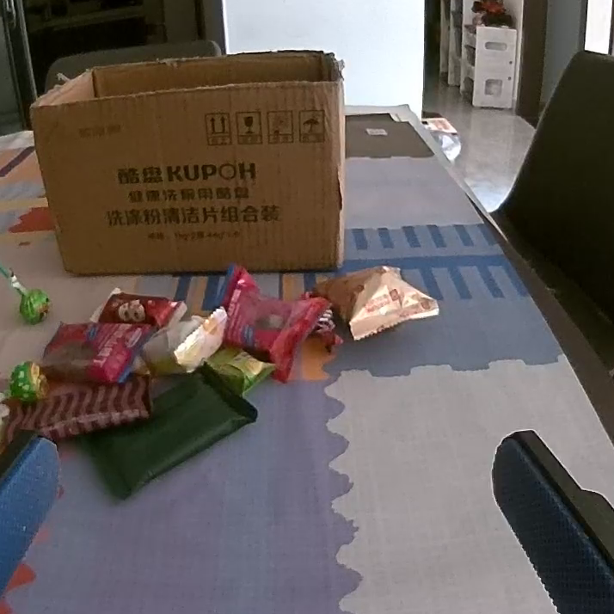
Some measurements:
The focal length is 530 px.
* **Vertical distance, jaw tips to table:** 12.4 cm.
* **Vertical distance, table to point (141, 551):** 0.0 cm.
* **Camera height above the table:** 22.5 cm.
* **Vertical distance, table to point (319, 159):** 9.6 cm.
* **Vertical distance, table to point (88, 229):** 4.7 cm.
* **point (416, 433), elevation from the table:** 0.0 cm.
